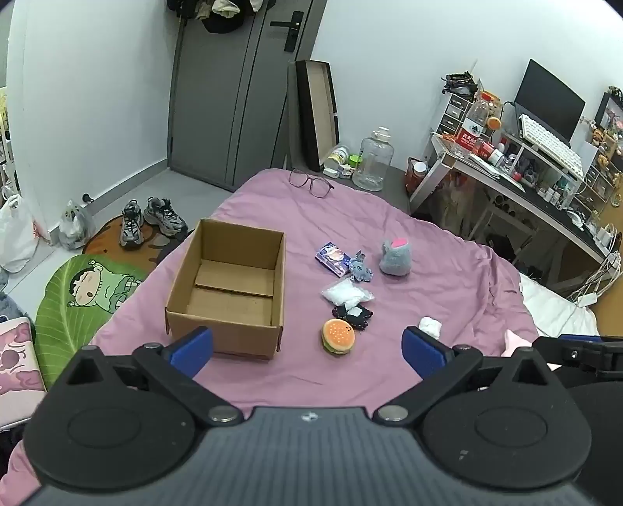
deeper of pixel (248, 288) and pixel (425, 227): pixel (425, 227)
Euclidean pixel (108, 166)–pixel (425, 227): 1457 millimeters
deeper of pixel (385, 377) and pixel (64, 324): pixel (64, 324)
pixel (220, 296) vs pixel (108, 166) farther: pixel (108, 166)
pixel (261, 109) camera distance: 1290 millimeters
